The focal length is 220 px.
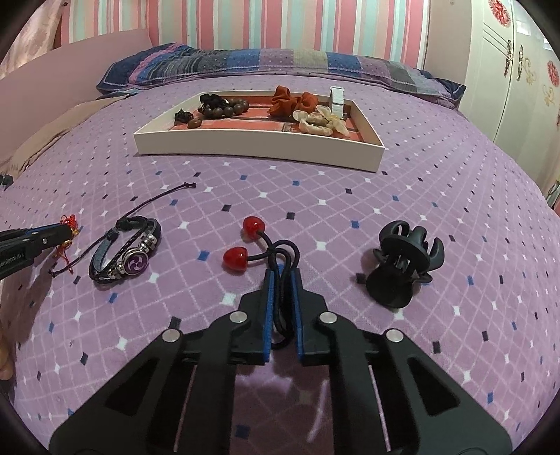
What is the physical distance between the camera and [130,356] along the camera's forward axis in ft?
0.276

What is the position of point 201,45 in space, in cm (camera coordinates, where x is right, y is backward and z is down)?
(-62.9, -121.6, -143.0)

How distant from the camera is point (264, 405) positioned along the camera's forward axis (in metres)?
0.076

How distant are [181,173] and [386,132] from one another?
0.349 meters

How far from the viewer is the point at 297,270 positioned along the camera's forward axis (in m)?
0.116

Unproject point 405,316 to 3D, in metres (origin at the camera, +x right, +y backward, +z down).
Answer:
(0.079, -0.110, 0.059)

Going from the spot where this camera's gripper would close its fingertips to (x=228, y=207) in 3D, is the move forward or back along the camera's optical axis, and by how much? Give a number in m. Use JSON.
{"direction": "forward", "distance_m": 0.049}

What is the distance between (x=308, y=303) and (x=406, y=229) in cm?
8.6

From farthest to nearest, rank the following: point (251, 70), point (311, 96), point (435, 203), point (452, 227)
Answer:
point (251, 70) → point (311, 96) → point (435, 203) → point (452, 227)

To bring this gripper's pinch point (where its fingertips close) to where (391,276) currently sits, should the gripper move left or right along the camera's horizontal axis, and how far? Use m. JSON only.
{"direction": "right", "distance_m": 0.064}

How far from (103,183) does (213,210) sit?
0.606 ft

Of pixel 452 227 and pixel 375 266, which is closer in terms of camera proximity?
pixel 375 266

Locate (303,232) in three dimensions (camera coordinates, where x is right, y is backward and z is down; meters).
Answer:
(0.018, -0.161, 0.007)

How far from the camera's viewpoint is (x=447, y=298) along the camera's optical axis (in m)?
0.116

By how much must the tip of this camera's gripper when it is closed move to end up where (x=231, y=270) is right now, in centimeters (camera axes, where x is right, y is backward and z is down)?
(-3.2, -0.5, -0.6)

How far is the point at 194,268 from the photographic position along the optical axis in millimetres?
133

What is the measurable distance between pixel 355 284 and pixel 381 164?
18.7cm

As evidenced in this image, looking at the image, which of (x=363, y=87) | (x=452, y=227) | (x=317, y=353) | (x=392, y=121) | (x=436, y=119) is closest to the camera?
(x=317, y=353)

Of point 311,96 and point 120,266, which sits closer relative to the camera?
point 120,266

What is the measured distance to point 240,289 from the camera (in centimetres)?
12.5

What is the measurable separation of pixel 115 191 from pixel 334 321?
0.836 ft

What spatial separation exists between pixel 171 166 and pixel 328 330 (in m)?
0.243

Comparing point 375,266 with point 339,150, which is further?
point 339,150

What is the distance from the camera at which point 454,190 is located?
0.220 metres

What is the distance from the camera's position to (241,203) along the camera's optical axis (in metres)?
0.183

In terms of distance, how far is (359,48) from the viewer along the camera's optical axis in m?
1.123

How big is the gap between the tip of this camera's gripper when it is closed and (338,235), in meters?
0.061
